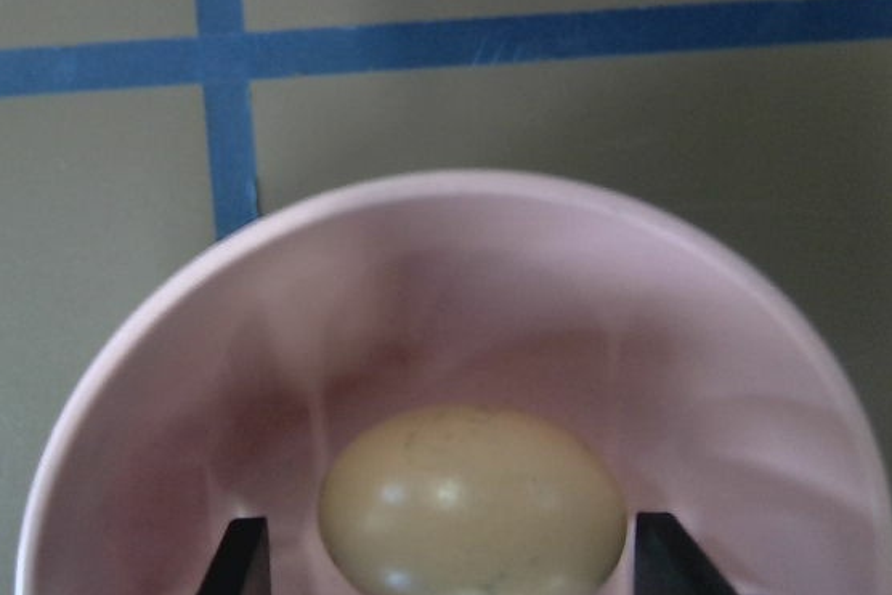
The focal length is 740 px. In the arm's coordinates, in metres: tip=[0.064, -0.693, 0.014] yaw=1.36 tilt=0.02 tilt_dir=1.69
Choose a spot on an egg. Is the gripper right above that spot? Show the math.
Egg: at (472, 517)
Going straight down, the gripper lands at: (446, 544)
Offset right in the picture ≈ 0.002 m
Offset up in the picture ≈ 0.018 m
Picture right, in the arm's axes = (cos(yaw), sin(yaw)) = (cos(1.36), sin(1.36)) = (0.209, 0.978)
Picture up, in the arm's axes = (-sin(yaw), cos(yaw)) = (-0.978, 0.209)
Move = offset right * picture right + offset up * picture up = 0.002 * (0.209, 0.978) + 0.018 * (-0.978, 0.209) = (-0.017, 0.006) m
Goal = tip + move = (0.064, -0.693) + (-0.017, 0.006) = (0.047, -0.687) m
Distance to move = sqrt((-0.017)^2 + 0.006^2) = 0.018 m
Lined up (within 0.02 m)? 0.018 < 0.02, so yes
